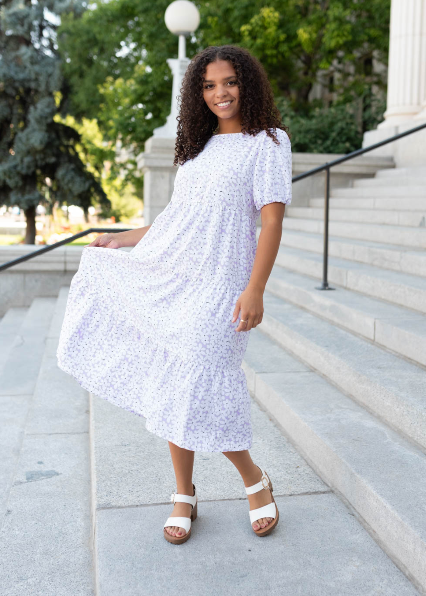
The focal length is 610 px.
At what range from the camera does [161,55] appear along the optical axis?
14.9 m

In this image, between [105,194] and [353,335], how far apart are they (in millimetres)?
16759

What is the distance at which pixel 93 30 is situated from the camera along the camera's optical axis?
16.4 meters

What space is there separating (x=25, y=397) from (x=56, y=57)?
54.8 ft

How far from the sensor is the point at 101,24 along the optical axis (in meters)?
16.1

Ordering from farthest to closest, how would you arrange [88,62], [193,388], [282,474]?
1. [88,62]
2. [282,474]
3. [193,388]

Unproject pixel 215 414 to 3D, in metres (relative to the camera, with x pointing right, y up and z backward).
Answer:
(0.01, -0.41, -2.13)

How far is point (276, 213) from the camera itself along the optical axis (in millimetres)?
2066

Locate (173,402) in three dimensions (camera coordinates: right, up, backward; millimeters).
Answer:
(-142, -376, -2174)

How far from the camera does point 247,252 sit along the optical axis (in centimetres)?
216

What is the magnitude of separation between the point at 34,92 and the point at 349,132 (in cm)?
1225

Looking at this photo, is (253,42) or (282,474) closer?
(282,474)

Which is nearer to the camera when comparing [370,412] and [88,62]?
[370,412]

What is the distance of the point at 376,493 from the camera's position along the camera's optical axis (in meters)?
2.23

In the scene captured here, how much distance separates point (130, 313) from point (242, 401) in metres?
0.54

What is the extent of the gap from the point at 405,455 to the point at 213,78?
1.69 m

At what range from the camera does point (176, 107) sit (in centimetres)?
789

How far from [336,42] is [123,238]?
39.8 ft

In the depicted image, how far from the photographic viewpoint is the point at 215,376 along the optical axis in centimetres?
212

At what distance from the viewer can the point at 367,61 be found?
17.9 meters

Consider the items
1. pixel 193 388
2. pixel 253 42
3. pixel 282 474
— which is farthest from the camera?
pixel 253 42

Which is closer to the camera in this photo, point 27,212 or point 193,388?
point 193,388

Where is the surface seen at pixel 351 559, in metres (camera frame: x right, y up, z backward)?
(0.49, -0.92, -2.13)
